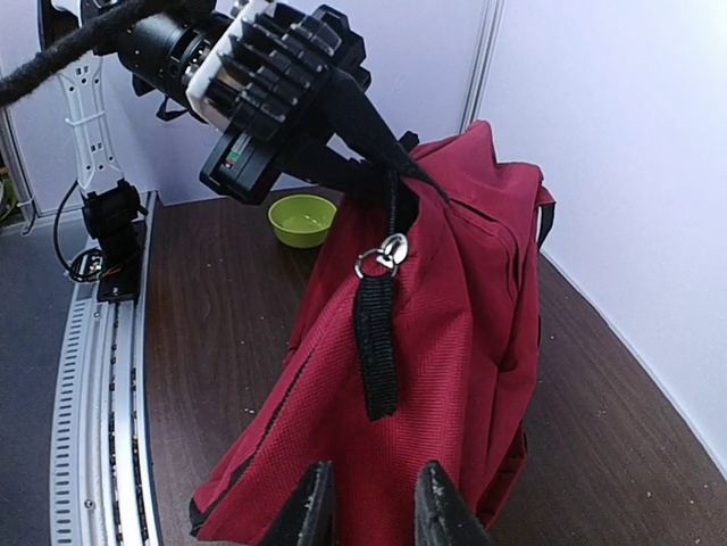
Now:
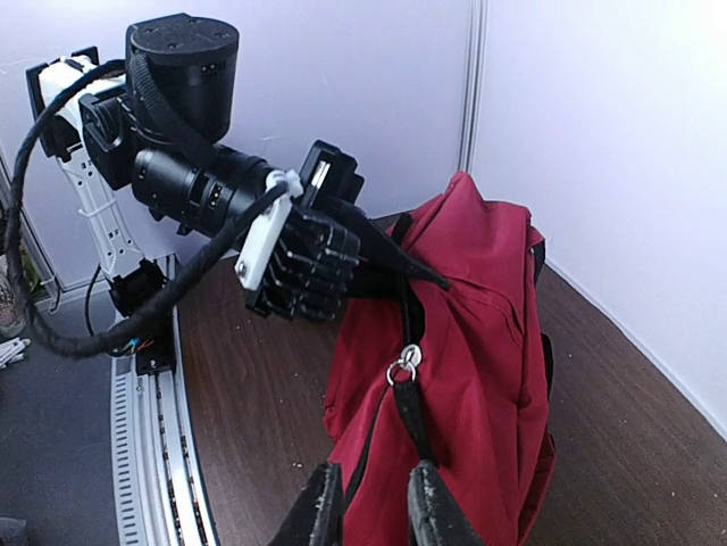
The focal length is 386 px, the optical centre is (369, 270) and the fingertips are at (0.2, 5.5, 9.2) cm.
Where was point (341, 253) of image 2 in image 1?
[312, 33]
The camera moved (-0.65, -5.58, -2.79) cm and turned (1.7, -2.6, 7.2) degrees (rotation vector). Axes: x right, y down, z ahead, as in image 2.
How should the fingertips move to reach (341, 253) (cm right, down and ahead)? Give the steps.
In image 1: (312, 33)
Lens distortion: too large to triangulate
Depth by eye: about 12.5 cm
Right of the camera = (x - centre x) * depth / focal length = (341 - 369) * 12.5 / 386 = -0.9 cm
Down from the camera = (y - centre y) * depth / focal length = (253 - 270) * 12.5 / 386 = -0.6 cm
Offset = (right, down, depth) - fingertips = (-0.9, -0.6, 12.5) - (0.2, 5.5, 9.2) = (-1.1, -6.1, 3.3) cm
Is that point where the fingertips would close? no
